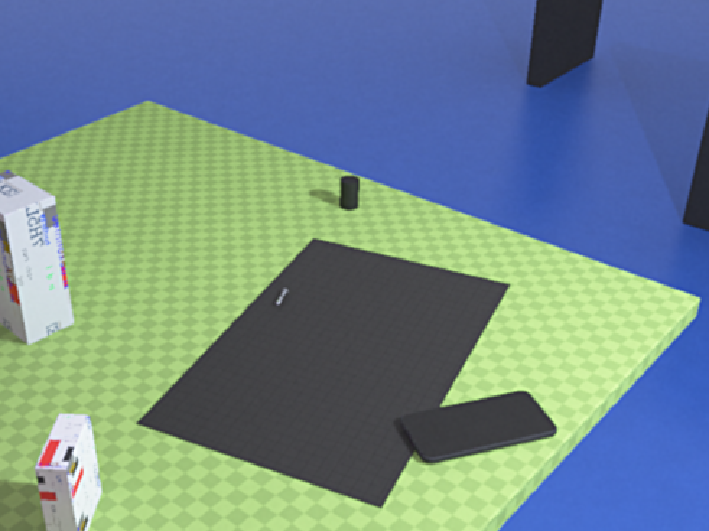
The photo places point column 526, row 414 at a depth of 100.7 cm.
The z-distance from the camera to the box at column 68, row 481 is 80.1 cm.
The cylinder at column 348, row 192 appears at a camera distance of 137.5 cm.
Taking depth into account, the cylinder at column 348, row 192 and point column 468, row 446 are 51.1 cm apart.
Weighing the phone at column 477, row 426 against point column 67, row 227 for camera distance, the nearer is the phone at column 477, row 426.
